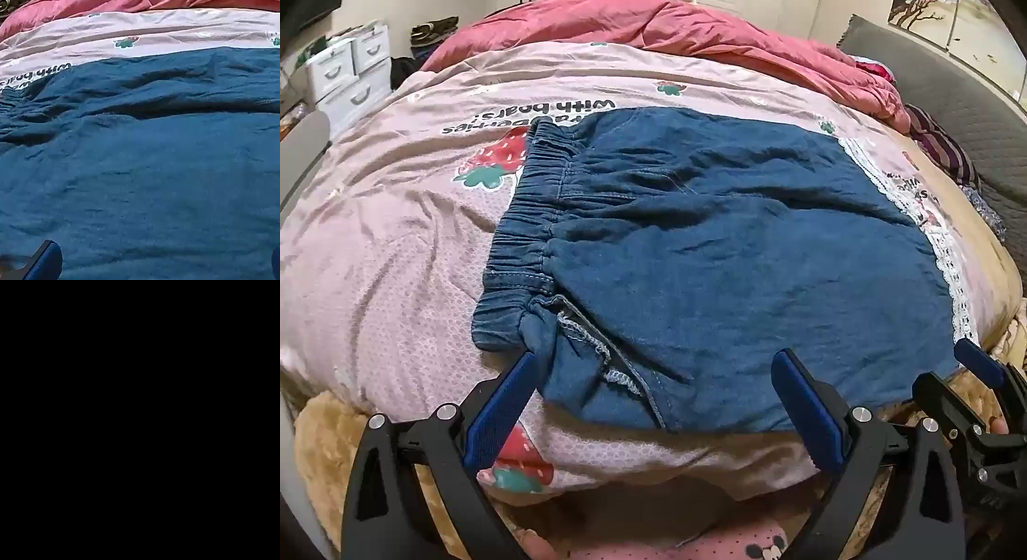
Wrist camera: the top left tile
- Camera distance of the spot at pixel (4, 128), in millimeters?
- 278 mm.
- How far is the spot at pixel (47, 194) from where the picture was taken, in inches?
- 8.0 in.
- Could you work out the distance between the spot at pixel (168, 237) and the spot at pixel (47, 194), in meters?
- 0.108 m.
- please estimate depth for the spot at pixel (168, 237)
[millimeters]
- 160 mm.
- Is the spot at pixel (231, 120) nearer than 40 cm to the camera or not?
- Yes.
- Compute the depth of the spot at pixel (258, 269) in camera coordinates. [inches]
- 5.3 in.
